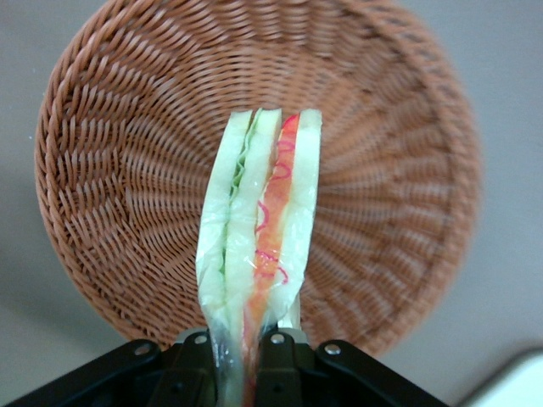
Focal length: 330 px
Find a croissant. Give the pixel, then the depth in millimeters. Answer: croissant not found
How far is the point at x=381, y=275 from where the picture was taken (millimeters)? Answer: 261 mm
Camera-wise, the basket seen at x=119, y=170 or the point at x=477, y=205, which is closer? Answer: the point at x=477, y=205
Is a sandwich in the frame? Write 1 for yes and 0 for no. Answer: 1
